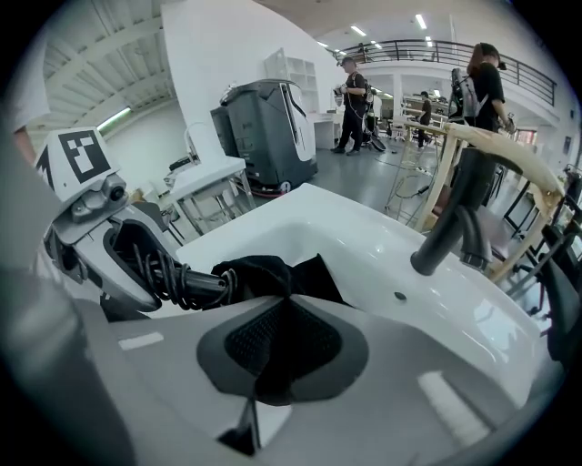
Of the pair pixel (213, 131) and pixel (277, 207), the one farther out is pixel (213, 131).
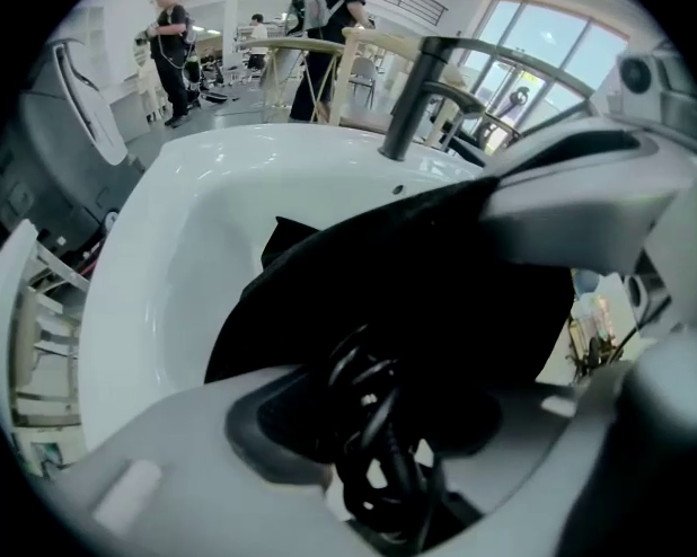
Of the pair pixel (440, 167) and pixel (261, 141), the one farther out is pixel (440, 167).
